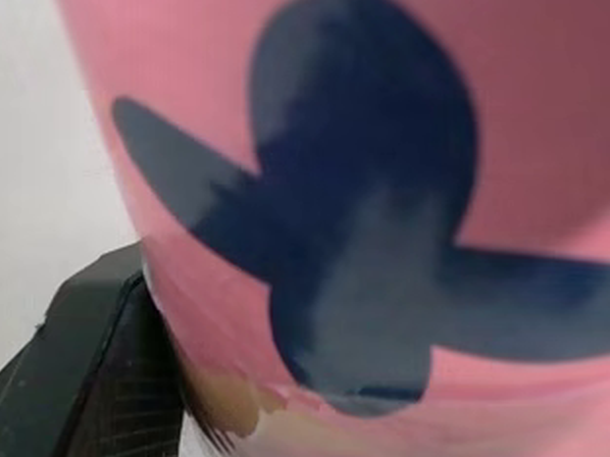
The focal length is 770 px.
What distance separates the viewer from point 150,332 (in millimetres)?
76

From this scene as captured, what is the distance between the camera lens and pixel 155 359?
77mm

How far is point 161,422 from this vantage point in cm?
7.8

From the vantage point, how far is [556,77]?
1.91 inches

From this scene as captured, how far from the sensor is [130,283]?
7.7 cm

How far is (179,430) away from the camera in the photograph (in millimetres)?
84

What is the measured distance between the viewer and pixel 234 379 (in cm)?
7.1
